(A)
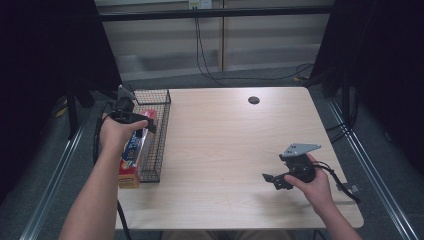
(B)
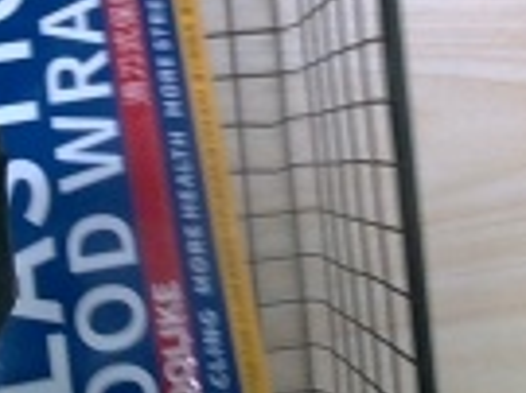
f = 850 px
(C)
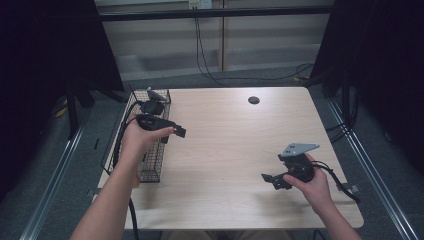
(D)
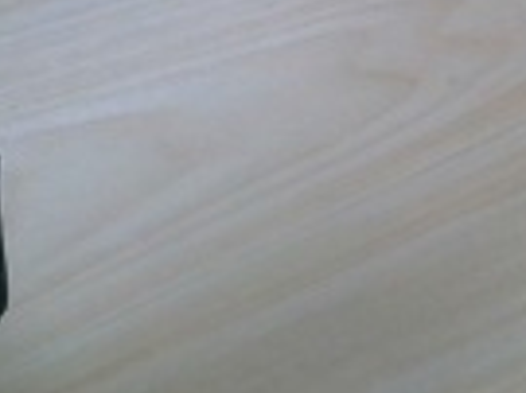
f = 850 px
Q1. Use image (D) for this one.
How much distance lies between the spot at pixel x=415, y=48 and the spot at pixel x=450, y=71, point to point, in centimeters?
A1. 1.5 centimetres.

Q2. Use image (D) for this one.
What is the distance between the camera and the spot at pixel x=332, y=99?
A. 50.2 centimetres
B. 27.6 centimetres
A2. B. 27.6 centimetres

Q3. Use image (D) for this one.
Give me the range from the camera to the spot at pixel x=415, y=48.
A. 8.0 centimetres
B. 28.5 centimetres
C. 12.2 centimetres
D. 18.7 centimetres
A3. B. 28.5 centimetres

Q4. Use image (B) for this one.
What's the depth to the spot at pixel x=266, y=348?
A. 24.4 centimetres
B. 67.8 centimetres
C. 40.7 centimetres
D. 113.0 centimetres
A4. A. 24.4 centimetres

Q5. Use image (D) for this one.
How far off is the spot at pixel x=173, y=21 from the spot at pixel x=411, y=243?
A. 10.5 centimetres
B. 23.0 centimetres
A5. A. 10.5 centimetres

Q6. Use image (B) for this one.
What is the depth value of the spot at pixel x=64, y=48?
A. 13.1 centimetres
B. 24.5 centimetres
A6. A. 13.1 centimetres

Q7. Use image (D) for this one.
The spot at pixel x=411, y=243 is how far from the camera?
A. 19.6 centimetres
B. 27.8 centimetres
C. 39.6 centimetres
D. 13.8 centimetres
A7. B. 27.8 centimetres

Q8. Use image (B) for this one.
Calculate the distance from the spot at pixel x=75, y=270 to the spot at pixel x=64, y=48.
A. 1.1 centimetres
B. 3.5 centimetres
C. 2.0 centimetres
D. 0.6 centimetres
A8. B. 3.5 centimetres

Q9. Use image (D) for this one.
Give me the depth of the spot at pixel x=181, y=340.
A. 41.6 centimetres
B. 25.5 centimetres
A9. B. 25.5 centimetres

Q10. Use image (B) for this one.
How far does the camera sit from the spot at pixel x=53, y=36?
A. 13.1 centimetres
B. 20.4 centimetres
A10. A. 13.1 centimetres

